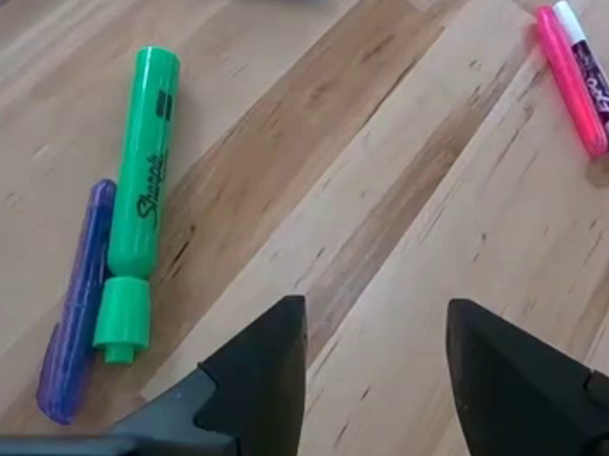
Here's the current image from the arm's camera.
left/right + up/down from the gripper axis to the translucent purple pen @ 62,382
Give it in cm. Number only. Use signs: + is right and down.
-10.2, 5.5
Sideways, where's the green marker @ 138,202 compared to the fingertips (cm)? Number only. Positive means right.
-8.3
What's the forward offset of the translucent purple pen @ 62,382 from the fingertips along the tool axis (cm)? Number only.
6.0
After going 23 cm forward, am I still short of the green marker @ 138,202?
No
